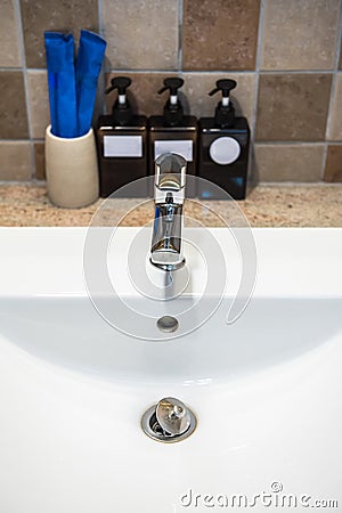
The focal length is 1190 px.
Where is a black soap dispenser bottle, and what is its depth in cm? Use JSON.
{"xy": [224, 148], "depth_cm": 166.6}
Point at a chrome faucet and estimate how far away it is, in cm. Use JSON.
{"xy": [169, 212], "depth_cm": 143.8}
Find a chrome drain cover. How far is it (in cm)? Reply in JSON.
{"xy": [169, 421], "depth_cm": 147.7}
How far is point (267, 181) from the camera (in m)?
1.768
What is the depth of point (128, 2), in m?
1.626
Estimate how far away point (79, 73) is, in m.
1.630
